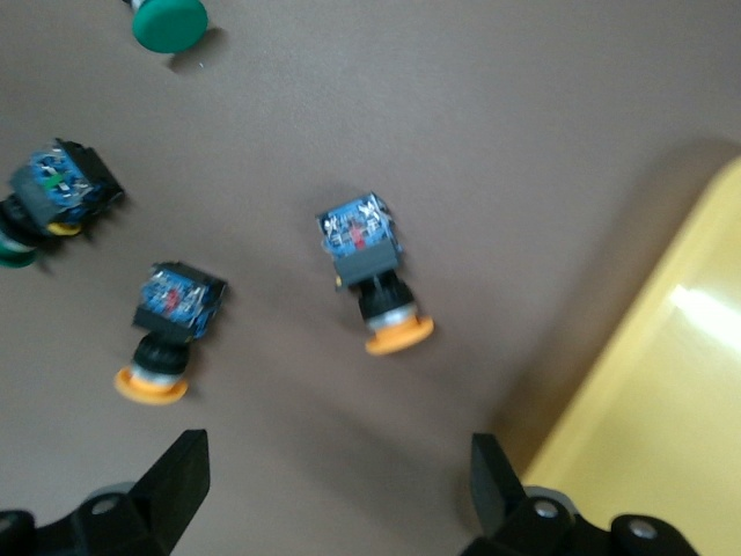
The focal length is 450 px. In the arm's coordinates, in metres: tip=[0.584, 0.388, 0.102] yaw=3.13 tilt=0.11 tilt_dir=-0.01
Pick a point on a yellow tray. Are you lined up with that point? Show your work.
Yellow tray: pixel (646, 439)
Going straight down, the gripper lands at: (373, 359)
Offset right in the image: about 0.158 m
Offset up in the image: about -0.046 m
Image right, in the arm's axes = (cos(yaw), sin(yaw)) = (cos(3.13), sin(3.13)) = (-1.000, 0.012)
Image up, in the arm's axes = (-sin(yaw), cos(yaw)) = (-0.012, -1.000)
Move = offset right * image right + offset up * image up = 0.158 * (-1.000, 0.012) + (-0.046) * (-0.012, -1.000) = (-0.157, 0.048) m
New position = tip + move = (0.584, 0.388) + (-0.157, 0.048) = (0.427, 0.436) m
Length of the move = sqrt((-0.157)^2 + 0.048^2) = 0.164 m
Lined up (within 0.02 m)? 0.164 >= 0.02, so no
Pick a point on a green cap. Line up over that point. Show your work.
Green cap: pixel (168, 26)
Going straight down, the gripper lands at: (373, 359)
Offset right in the image: about -0.099 m
Offset up in the image: about 0.183 m
Image right, in the arm's axes = (cos(yaw), sin(yaw)) = (cos(3.13), sin(3.13)) = (-1.000, 0.012)
Image up, in the arm's axes = (-sin(yaw), cos(yaw)) = (-0.012, -1.000)
Move = offset right * image right + offset up * image up = -0.099 * (-1.000, 0.012) + 0.183 * (-0.012, -1.000) = (0.097, -0.184) m
New position = tip + move = (0.584, 0.388) + (0.097, -0.184) = (0.681, 0.204) m
Length of the move = sqrt(0.097^2 + (-0.184)^2) = 0.208 m
Lined up already (within 0.02 m)? 0.208 >= 0.02, so no
